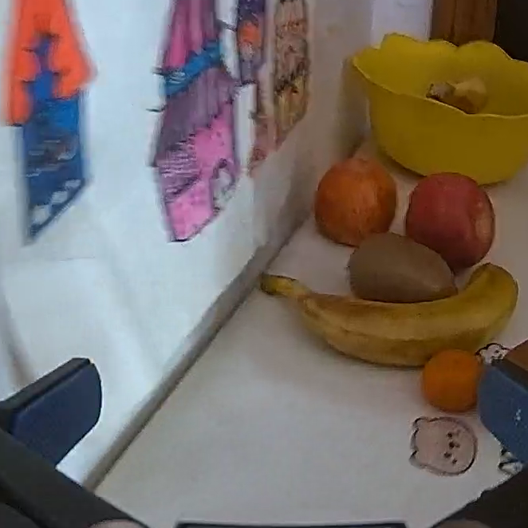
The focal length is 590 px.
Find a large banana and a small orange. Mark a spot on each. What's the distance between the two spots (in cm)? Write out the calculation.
Large banana: pixel (376, 331), depth ≈ 31.2 cm
Small orange: pixel (452, 374), depth ≈ 28.6 cm
Difference across the image ≈ 4.1 cm
Depth difference = 31.2 - 28.6 = 2.6 cm
Distance = √(difference across the image² + depth difference²) = √(4.1² + 2.6²) = 4.9 cm
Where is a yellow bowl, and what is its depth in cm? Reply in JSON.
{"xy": [430, 137], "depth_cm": 52.4}
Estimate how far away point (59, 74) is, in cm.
17.7
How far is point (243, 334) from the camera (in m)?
0.34
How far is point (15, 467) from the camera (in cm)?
7.1
